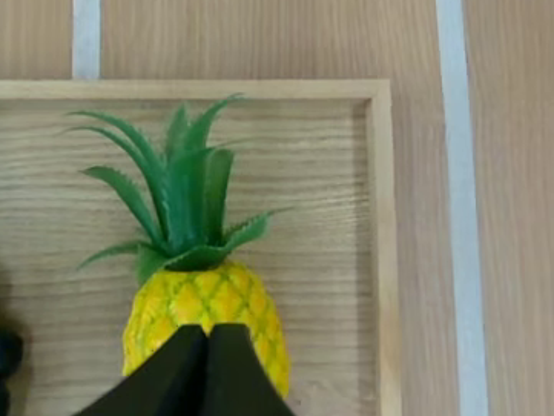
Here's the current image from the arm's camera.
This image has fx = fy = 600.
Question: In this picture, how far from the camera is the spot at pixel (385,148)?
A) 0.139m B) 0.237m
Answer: B)

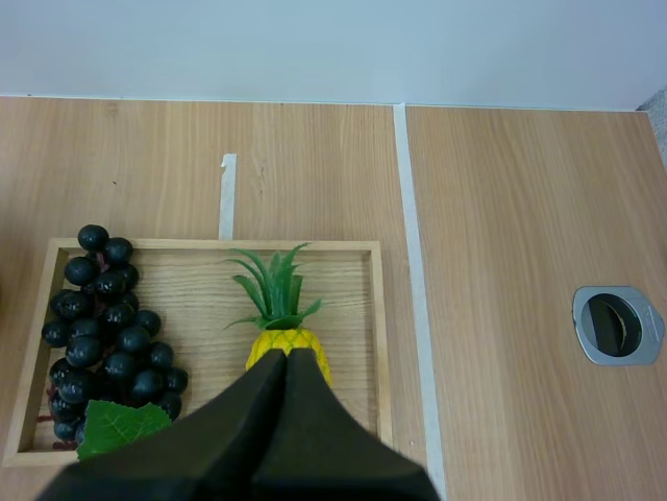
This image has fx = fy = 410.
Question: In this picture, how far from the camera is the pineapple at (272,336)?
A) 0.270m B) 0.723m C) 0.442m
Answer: A)

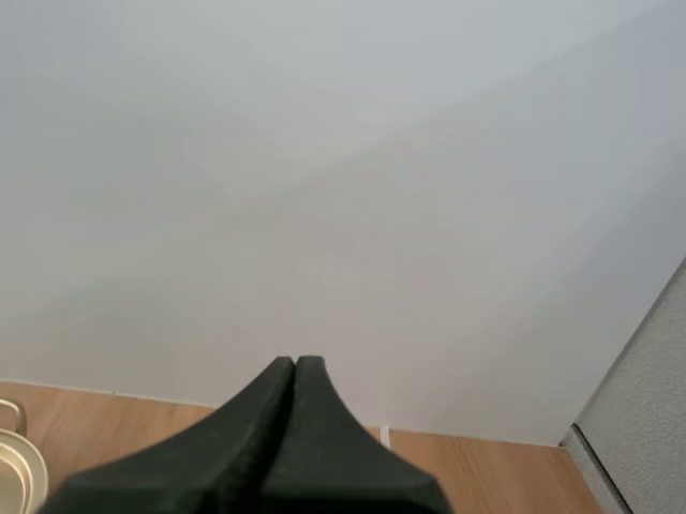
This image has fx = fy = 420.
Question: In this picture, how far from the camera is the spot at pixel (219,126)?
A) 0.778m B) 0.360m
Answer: B)

